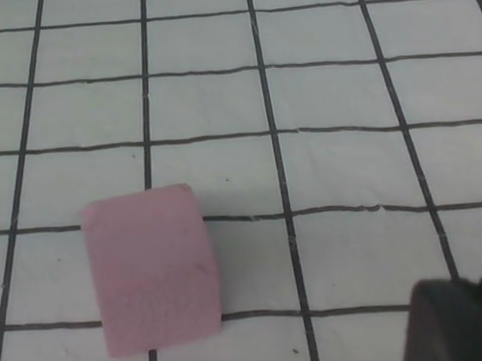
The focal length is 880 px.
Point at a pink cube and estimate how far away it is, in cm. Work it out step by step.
Location: (147, 239)
Edge pixels: (138, 193), (169, 346)
Size in the image = √((169 − 138)² + (346 − 193)²) = 156 px
Real size ≈ 4.7 cm
Depth = focal length × real size ÷ size in the image = 880 × 4.7 ÷ 156 = 26.5 cm
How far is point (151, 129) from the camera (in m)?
0.340
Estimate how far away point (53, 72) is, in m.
0.372
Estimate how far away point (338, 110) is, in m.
0.337
